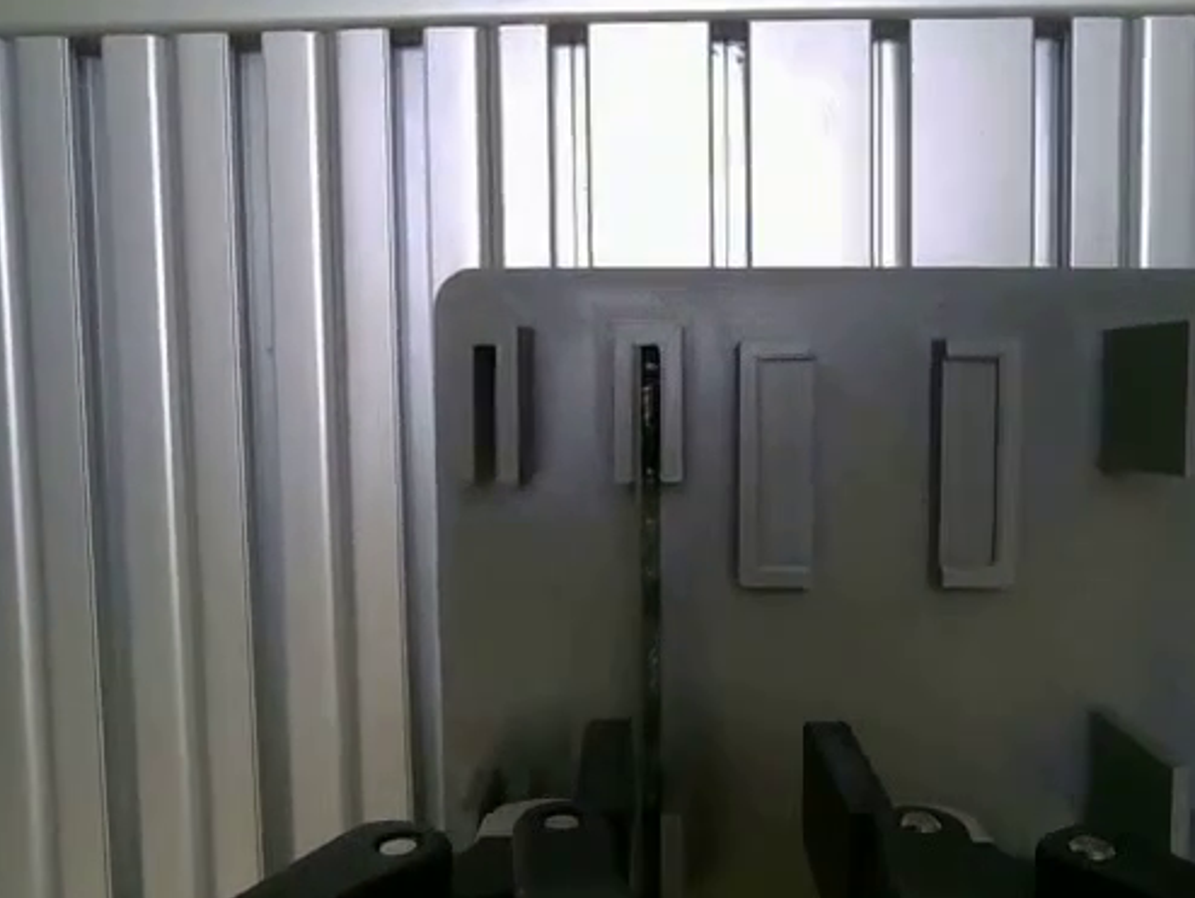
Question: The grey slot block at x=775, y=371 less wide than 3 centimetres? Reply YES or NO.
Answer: YES

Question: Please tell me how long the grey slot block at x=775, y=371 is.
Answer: 56 millimetres

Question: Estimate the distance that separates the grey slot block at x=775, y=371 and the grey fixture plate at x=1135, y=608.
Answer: 107 millimetres

